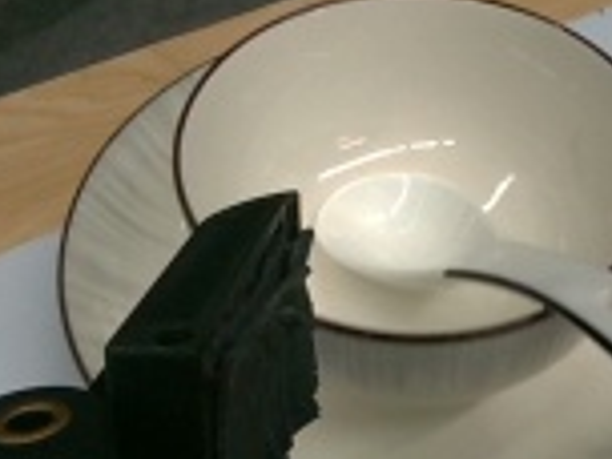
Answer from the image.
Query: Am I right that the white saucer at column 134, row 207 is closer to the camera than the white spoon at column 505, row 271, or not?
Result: Nope.
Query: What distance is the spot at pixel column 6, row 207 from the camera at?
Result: 0.324 m.
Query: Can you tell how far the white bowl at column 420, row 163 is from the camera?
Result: 0.250 m.
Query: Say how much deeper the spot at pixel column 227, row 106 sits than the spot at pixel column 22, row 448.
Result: 0.155 m.
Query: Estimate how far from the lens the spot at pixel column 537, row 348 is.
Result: 0.177 m.
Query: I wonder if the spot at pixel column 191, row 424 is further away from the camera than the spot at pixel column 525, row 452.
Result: Nope.
